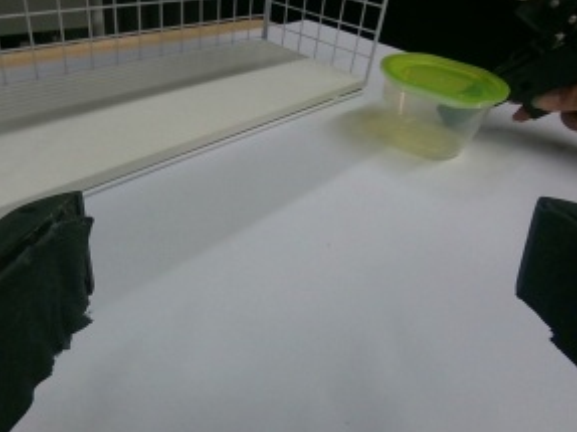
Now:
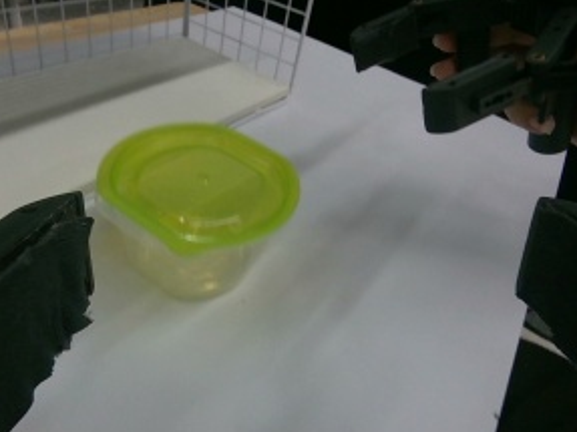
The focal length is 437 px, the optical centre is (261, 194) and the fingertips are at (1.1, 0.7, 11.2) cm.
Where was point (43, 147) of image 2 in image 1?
[144, 117]
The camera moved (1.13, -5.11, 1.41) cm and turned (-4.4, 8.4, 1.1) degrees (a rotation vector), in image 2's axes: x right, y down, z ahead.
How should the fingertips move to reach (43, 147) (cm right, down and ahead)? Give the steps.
In image 1: (144, 117)
Lens distortion: small
Corrected for the turn = (144, 117) rotated by (4.4, -8.4, -1.1) degrees = (67, 80)
Parallax in y = 80 - 147 = -67 px
Pixels from centre = 80 - 194 = -114 px
Depth = (focal length * move down - pixels from centre * move ahead) / parallax = (437 * (-5.11) - (-114) * 1.41) / (-67) = (-2233.07 - (-160.74)) / (-67) = -2072.33 / (-67) = 30.9 cm
Right of the camera = (x - centre x) * depth / focal length = (43 - 261) * 30.9 / 437 = -15.4 cm
Down from the camera = (y - centre y) * depth / focal length = (147 - 194) * 30.9 / 437 = -3.3 cm
Offset = (right, down, depth) - fingertips = (-15.4, -3.3, 30.9) - (1.1, 0.7, 11.2) = (-16.5, -4.0, 19.7) cm
Between the fingers? no
